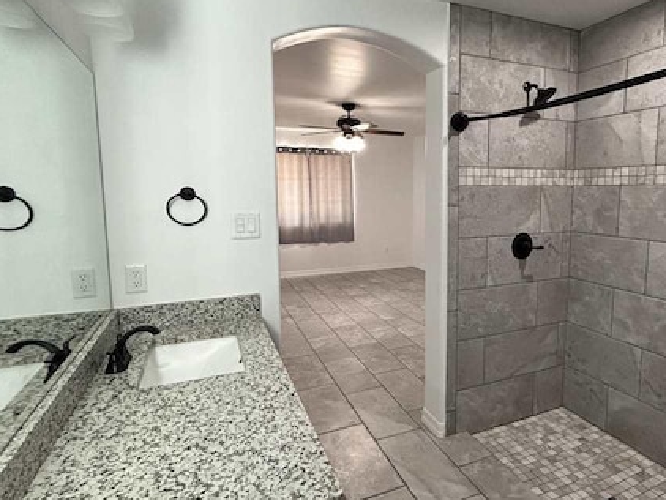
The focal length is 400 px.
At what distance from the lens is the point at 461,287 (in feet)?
7.00

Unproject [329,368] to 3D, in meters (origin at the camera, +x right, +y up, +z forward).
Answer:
(0.01, -0.94, 3.24)

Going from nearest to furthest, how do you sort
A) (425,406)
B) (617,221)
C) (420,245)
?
(617,221), (425,406), (420,245)

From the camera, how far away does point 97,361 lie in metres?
1.48

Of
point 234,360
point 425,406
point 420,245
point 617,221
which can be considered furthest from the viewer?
point 420,245

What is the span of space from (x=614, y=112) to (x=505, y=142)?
0.61 meters

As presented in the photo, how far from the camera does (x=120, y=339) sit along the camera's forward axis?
1.52 m

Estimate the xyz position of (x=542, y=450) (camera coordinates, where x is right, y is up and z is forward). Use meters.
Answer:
(1.19, -1.13, 2.10)

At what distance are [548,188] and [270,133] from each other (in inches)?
63.5

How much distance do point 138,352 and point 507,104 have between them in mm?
2122

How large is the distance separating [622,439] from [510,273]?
3.71 feet

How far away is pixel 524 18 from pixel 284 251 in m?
5.19

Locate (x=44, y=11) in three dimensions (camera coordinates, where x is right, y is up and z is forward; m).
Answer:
(-0.83, 0.71, 1.33)

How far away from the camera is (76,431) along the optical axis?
1.14 metres

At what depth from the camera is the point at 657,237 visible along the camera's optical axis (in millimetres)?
1755

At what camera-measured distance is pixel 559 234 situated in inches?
88.4

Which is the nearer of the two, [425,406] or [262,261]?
[262,261]

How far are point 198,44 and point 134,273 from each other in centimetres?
96

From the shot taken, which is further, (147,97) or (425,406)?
(425,406)

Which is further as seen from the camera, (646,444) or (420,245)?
(420,245)

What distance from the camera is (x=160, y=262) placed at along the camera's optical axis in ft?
5.88

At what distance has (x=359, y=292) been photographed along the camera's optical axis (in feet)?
18.3

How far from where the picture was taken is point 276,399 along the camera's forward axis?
1.19 m
